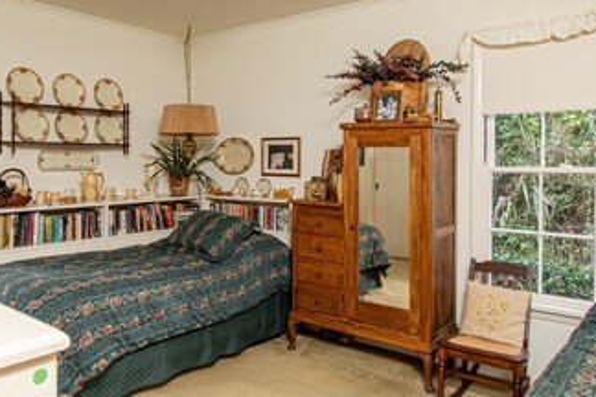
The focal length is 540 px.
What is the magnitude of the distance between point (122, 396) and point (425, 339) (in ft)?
5.92

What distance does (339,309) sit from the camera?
378 cm

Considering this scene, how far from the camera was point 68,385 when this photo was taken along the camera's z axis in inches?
111

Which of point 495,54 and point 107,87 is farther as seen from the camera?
point 107,87

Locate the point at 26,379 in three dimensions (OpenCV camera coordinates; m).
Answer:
(-0.51, 0.34, 1.02)

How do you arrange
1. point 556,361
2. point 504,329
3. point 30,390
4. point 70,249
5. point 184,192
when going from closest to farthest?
point 30,390, point 556,361, point 504,329, point 70,249, point 184,192

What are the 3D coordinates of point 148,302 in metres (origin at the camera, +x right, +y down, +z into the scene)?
(-0.90, 0.61, 3.24)

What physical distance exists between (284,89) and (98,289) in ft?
7.50

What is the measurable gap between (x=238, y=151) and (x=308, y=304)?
166cm

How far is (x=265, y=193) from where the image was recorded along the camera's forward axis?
4.75 m

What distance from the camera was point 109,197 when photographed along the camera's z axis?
4541mm

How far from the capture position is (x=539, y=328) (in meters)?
3.52

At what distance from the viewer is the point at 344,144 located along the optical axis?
360 centimetres

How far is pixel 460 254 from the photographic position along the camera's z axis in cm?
373

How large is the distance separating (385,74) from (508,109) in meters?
0.81

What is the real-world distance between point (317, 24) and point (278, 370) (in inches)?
104

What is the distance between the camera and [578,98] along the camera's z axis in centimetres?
327

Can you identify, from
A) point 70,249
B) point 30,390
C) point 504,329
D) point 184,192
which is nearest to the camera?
point 30,390

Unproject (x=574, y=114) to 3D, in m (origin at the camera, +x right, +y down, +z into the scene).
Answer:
(1.68, -0.52, 3.39)

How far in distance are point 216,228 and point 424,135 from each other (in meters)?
1.79

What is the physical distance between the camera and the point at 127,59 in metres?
4.74

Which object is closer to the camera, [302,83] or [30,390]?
[30,390]
